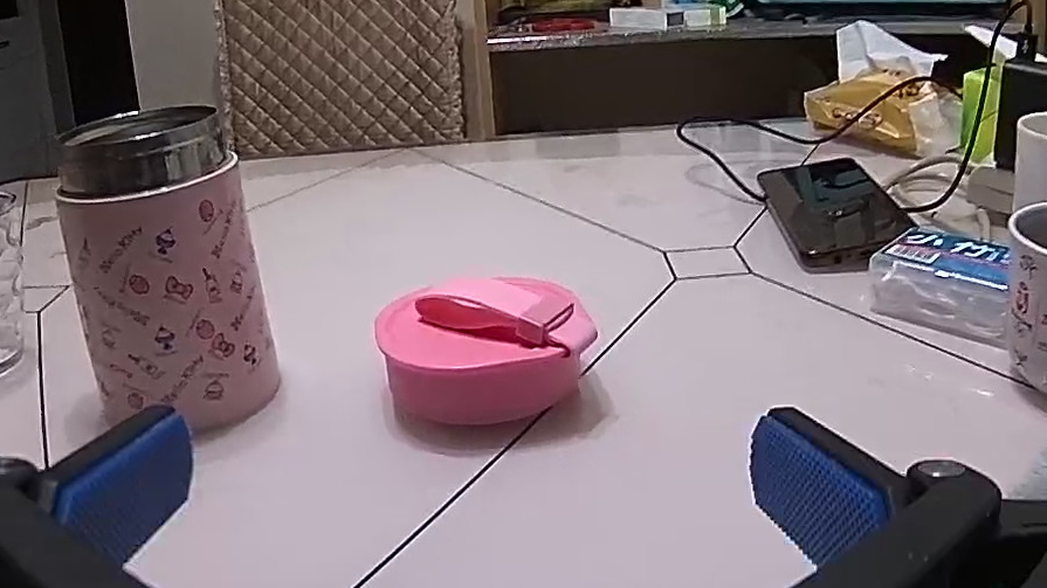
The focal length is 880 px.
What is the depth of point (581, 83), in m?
1.44
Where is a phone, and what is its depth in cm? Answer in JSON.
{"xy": [835, 212], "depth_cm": 50.2}
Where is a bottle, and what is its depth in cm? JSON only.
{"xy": [167, 265], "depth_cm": 33.3}
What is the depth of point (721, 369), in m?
0.37
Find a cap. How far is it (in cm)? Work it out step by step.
Location: (484, 345)
Opposite edges: (379, 352), (587, 352)
Span in the image = 587 - 379 = 208 px
Real span ≈ 8.2 cm
Depth = focal length * real span / span in the image = 880 * 8.2 / 208 = 34.7 cm
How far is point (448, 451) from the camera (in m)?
0.33
